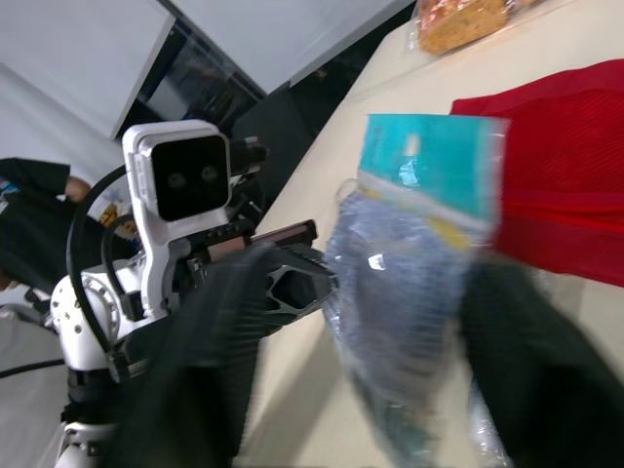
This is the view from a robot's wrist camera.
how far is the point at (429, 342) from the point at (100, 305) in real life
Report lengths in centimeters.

25.7 centimeters

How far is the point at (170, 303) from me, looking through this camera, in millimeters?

197 millimeters

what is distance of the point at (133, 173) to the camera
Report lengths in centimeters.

19.1 centimeters

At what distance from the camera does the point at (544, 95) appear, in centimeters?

32.9 centimeters

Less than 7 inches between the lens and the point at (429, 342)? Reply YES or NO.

YES

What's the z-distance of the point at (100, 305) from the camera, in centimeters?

26.8 centimeters

